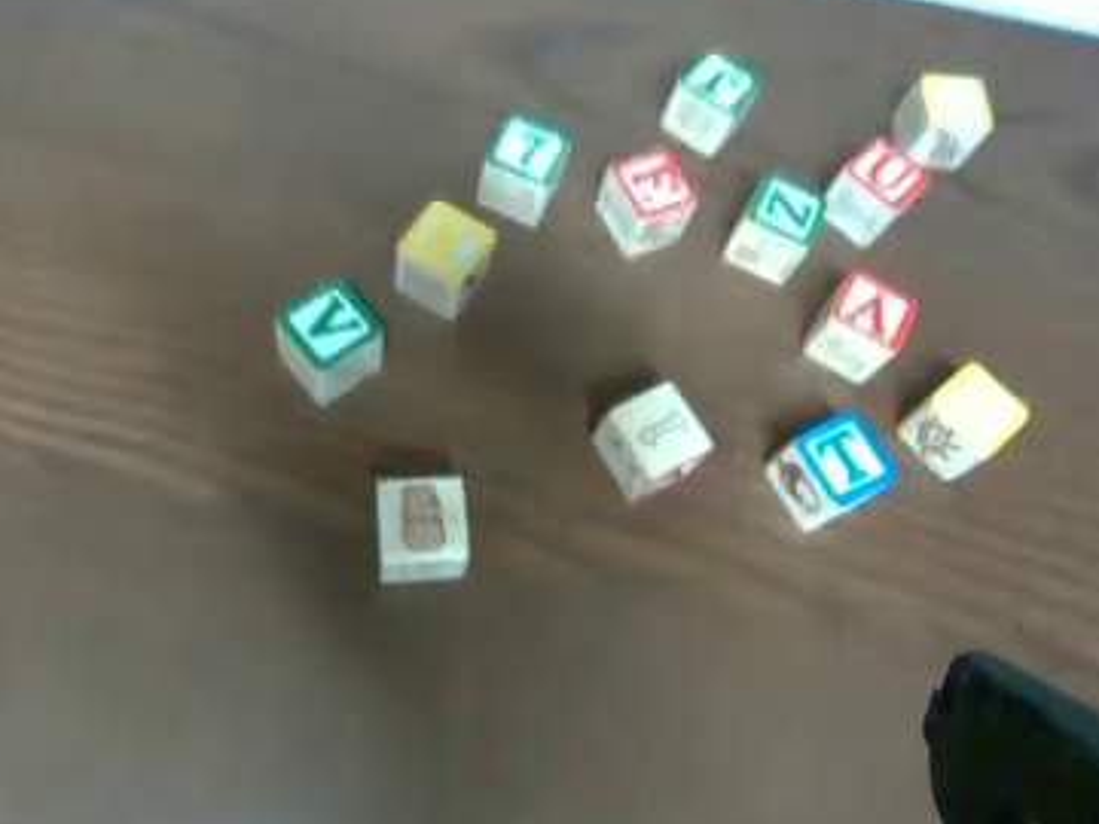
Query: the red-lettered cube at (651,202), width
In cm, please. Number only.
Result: 4.0
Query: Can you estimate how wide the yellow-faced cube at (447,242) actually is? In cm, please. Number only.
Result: 3.6
